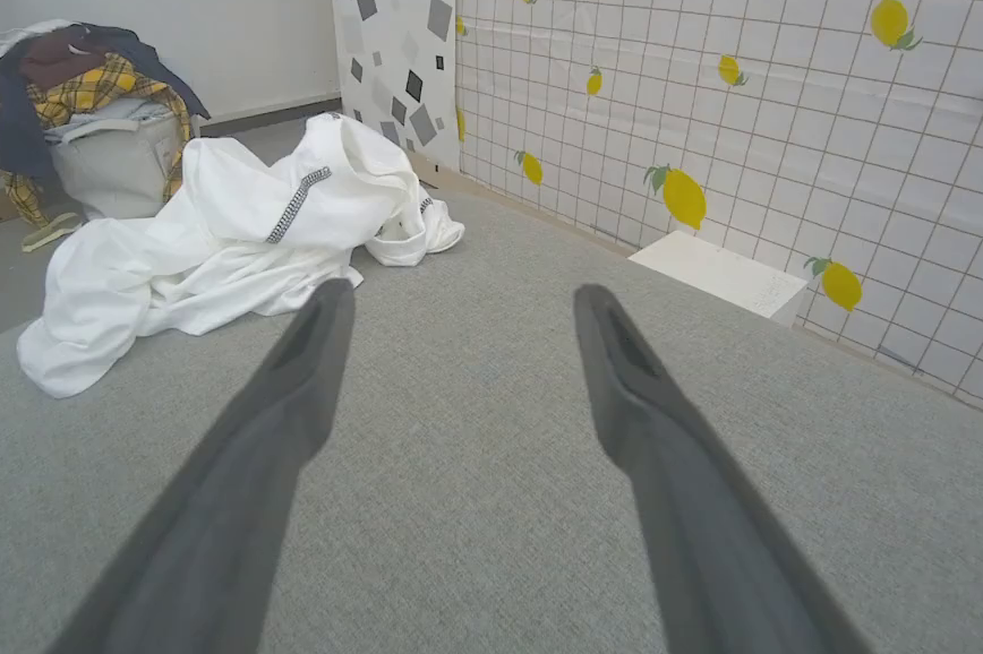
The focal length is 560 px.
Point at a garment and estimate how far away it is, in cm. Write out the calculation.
Position in the image: (230, 249)
Opposite edges: (45, 301), (408, 162)
Size in pixels = √((408 - 45)² + (301 - 162)²) = 389 px
Physical size ≈ 27.1 cm
Distance = focal length · physical size / size in pixels = 560 · 27.1 / 389 = 39.0 cm
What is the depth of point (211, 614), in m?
0.06
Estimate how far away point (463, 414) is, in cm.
31.1
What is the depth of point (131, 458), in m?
0.29
